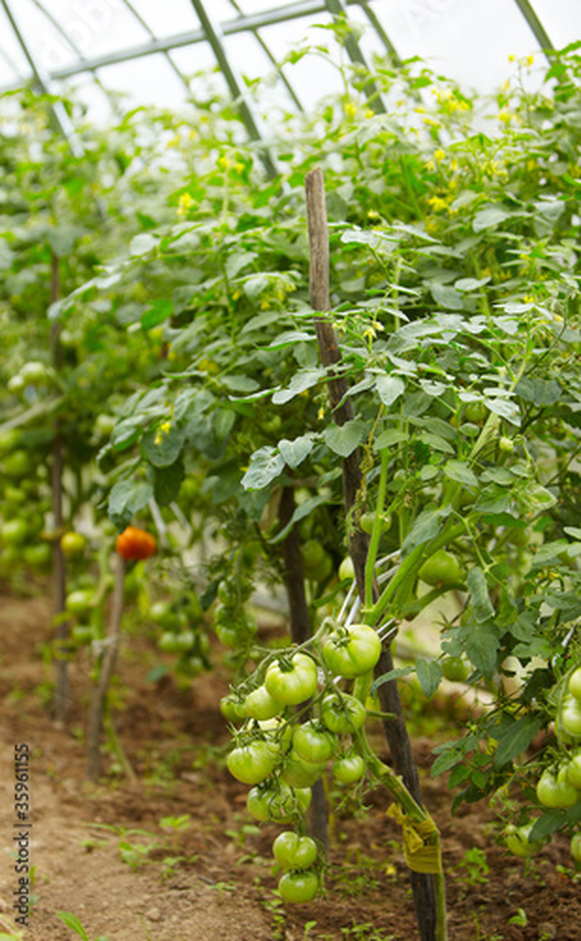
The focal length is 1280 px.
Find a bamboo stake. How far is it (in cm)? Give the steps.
Position in the image: (59, 520)
Edge pixels: (55, 253), (62, 719)
Size in the image = sqrt((62 - 55)^2 + (719 - 253)^2) = 466 px
True size: about 94.2 cm
Distance from the camera = focal length * true size / size in the image = 1280 * 94.2 / 466 = 258.7 cm
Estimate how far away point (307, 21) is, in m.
2.527
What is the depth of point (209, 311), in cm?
182.4
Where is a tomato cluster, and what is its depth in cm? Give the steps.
Position in the image: (301, 742)
Edge pixels: (284, 900), (326, 625)
Size in the image = sqrt((326 - 284)^2 + (900 - 625)^2) = 278 px
True size: about 29.1 cm
Distance from the camera = focal length * true size / size in the image = 1280 * 29.1 / 278 = 134.0 cm
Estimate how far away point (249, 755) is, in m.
1.327
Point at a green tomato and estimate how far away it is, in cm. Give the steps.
Position in the image: (277, 802)
Edge pixels: (247, 804), (309, 800)
Size in the image = sqrt((309 - 247)^2 + (804 - 800)^2) = 62 px
True size: about 6.6 cm
Distance from the camera = focal length * true size / size in the image = 1280 * 6.6 / 62 = 136.3 cm
